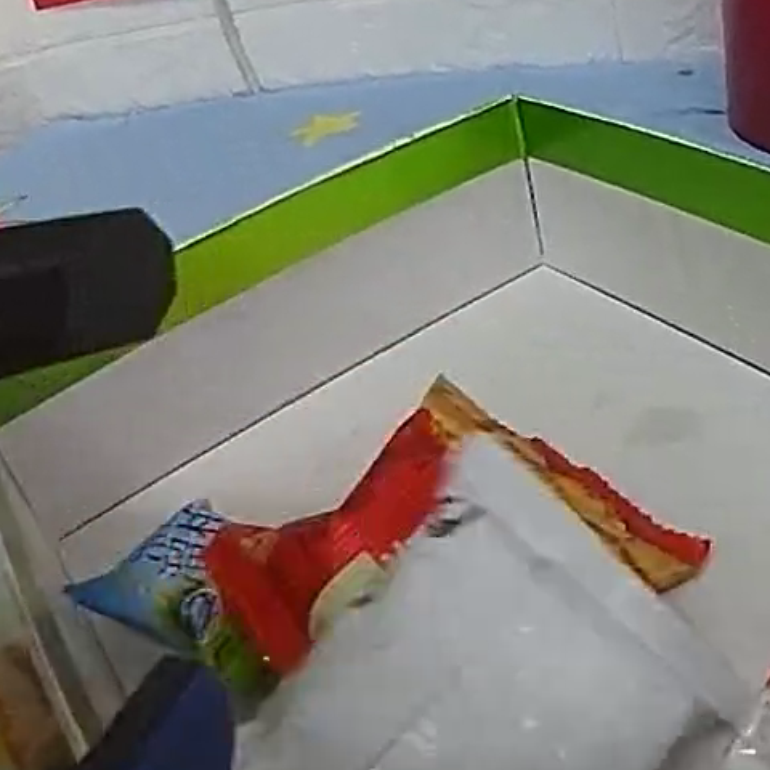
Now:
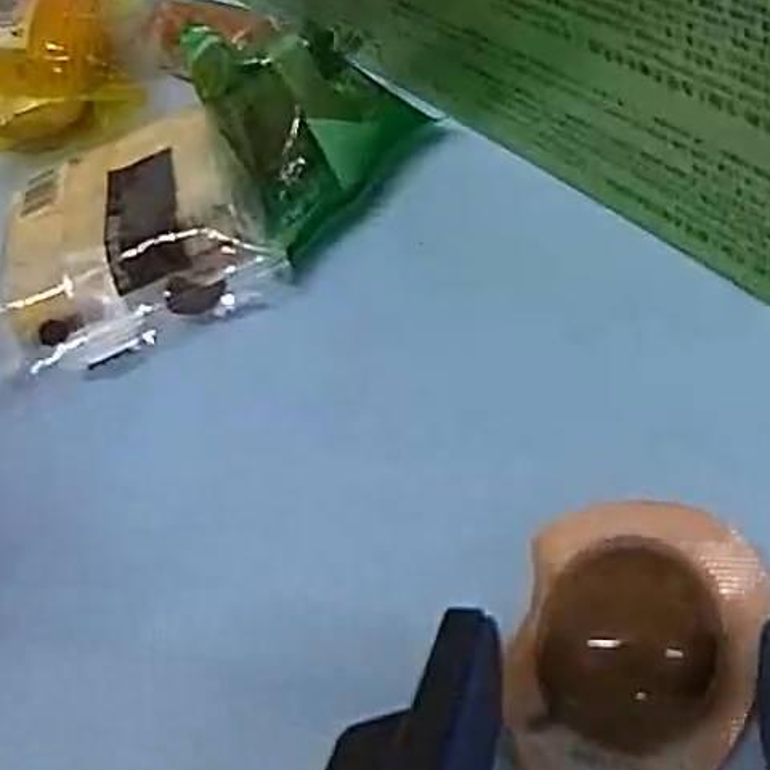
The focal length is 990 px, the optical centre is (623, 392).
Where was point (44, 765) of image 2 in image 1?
out of view
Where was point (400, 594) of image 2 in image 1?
out of view
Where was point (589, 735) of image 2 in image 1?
out of view
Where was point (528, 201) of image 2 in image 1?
out of view
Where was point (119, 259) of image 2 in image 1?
out of view
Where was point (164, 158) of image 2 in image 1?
out of view
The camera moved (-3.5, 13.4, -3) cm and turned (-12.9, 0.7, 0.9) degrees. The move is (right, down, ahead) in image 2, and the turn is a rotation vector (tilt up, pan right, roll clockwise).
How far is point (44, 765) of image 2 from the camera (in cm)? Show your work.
In image 1: out of view, so can't triangulate
Estimated depth ≈ 12.8 cm
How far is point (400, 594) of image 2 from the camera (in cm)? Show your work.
In image 1: out of view, so can't triangulate
Estimated depth ≈ 14.3 cm
